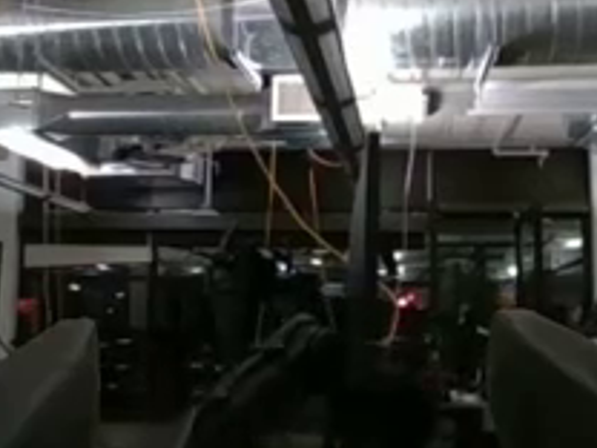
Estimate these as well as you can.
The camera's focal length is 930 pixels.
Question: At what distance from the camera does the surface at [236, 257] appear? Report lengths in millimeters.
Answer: 1322

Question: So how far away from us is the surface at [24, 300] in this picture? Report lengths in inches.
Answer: 206.7

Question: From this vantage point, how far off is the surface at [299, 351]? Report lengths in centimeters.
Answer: 63.9

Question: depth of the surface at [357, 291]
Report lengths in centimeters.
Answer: 122.4

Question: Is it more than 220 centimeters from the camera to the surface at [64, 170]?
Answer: Yes.

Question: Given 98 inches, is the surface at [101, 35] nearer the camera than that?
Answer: No.

